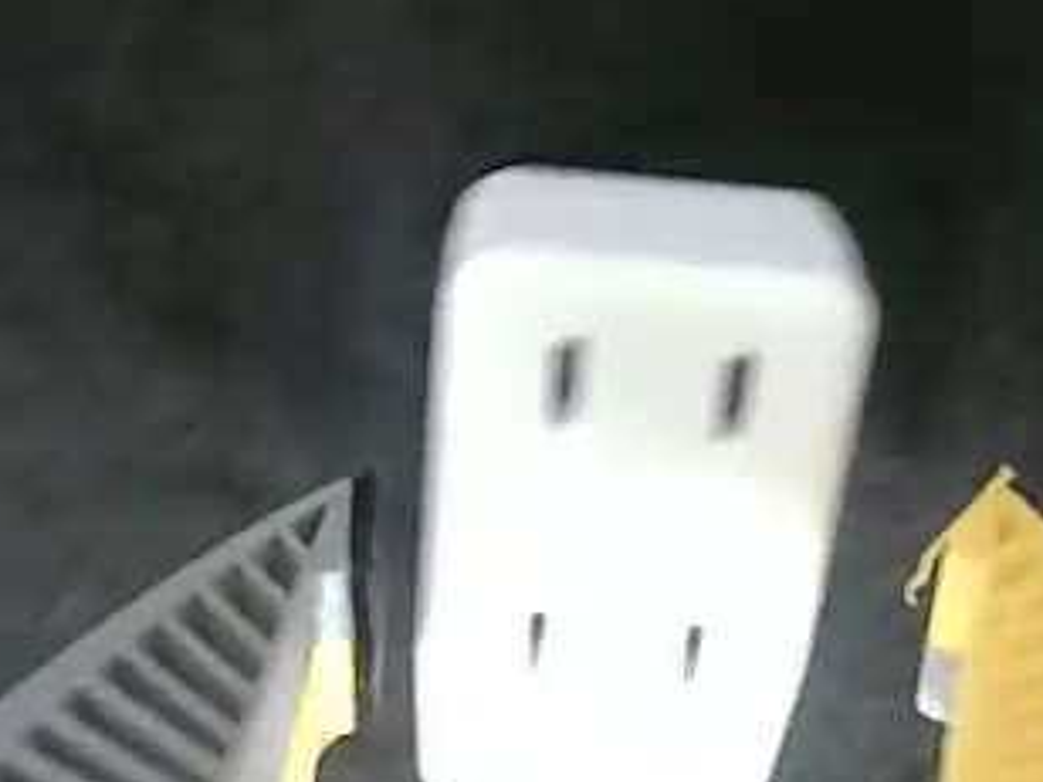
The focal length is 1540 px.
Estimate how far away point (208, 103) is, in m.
0.126
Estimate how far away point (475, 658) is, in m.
0.123
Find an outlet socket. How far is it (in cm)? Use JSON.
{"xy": [651, 353], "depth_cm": 11.0}
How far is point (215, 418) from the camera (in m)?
0.137
